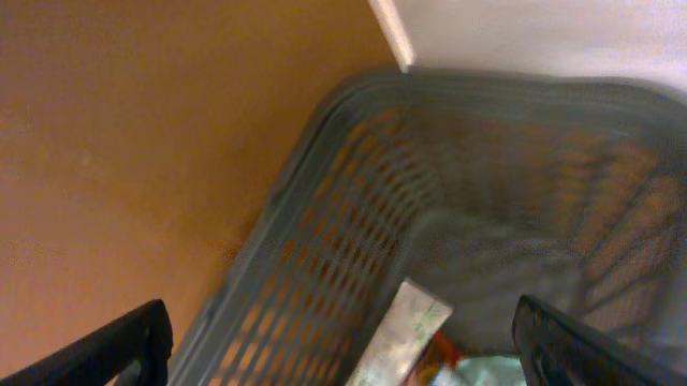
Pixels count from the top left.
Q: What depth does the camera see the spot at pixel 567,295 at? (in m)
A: 0.399 m
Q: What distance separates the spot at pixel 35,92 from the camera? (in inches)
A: 8.6 in
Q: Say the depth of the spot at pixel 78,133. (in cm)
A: 24.0 cm
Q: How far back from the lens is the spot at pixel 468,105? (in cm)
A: 28.1 cm
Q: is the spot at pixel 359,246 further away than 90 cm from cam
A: no
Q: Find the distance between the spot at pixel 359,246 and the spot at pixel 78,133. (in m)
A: 0.282 m
